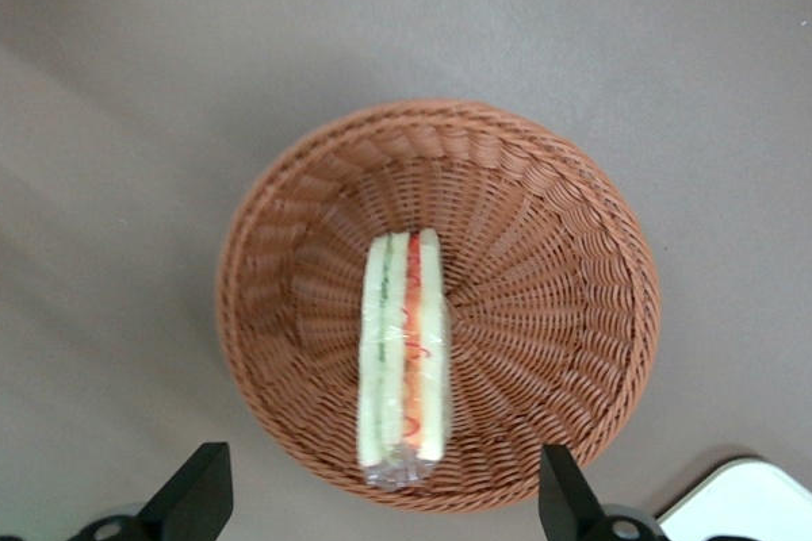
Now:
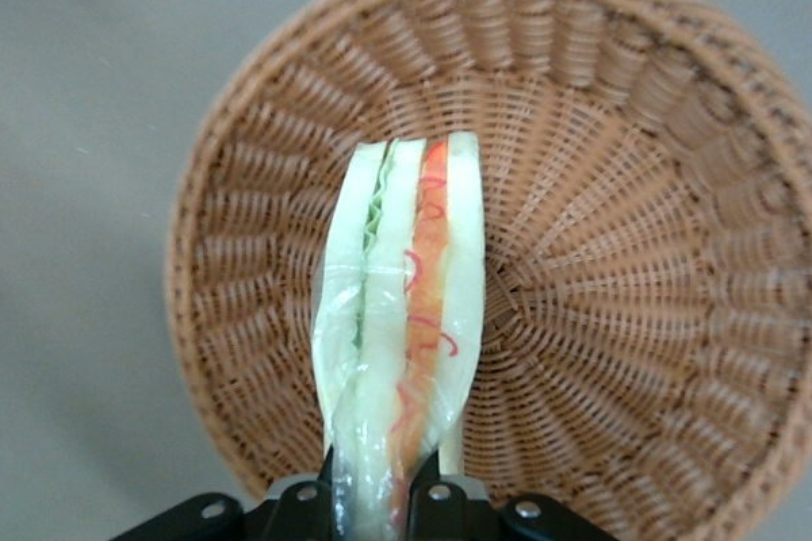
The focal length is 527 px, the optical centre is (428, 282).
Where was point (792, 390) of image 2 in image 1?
[628, 359]
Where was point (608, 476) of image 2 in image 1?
[529, 417]
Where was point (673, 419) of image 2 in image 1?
[568, 377]
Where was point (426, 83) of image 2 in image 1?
[386, 169]
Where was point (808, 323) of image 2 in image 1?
[633, 321]
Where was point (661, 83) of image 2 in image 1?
[539, 174]
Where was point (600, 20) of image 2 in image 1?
[497, 142]
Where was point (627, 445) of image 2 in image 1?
[540, 396]
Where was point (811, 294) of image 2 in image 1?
[633, 304]
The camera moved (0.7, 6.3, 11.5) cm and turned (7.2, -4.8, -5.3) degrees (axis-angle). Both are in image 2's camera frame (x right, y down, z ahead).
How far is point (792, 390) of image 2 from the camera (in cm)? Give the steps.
In image 1: (628, 359)
Lens distortion: small
Corrected for the turn = (628, 359) rotated by (-7.2, 4.8, 5.3) degrees = (675, 454)
Shift in x = 675 - 792 = -117 px
Pixels from centre = 675 - 428 = 247 px
Depth = (focal length * move right - pixels from centre * move ahead) / shift = (527 * 0.7 - 247 * 11.5) / (-117) = (368.9 - 2840.5) / (-117) = -2471.6 / (-117) = 21.1 cm
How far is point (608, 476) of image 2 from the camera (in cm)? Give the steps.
In image 1: (529, 417)
Lens distortion: small
Corrected for the turn = (529, 417) rotated by (-7.2, 4.8, 5.3) degrees = (564, 505)
Shift in x = 564 - 608 = -44 px
Pixels from centre = 564 - 428 = 136 px
Depth = (focal length * move right - pixels from centre * move ahead) / shift = (527 * 0.7 - 136 * 11.5) / (-44) = (368.9 - 1564) / (-44) = -1195.1 / (-44) = 27.2 cm
